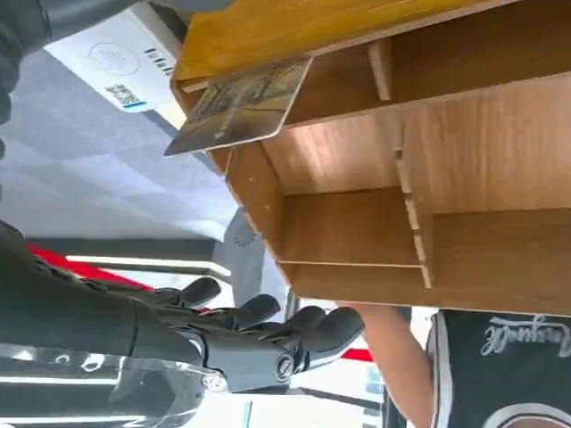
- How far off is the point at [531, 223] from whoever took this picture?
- 23.5 centimetres
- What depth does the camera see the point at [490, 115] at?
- 20.4 centimetres
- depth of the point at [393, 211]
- 25.0 centimetres
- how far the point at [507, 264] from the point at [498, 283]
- 1.3 centimetres
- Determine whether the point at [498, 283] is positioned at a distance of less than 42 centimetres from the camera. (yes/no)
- yes
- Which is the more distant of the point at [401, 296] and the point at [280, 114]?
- the point at [401, 296]
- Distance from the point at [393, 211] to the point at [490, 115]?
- 7.6 centimetres
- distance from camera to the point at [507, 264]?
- 23.1 centimetres
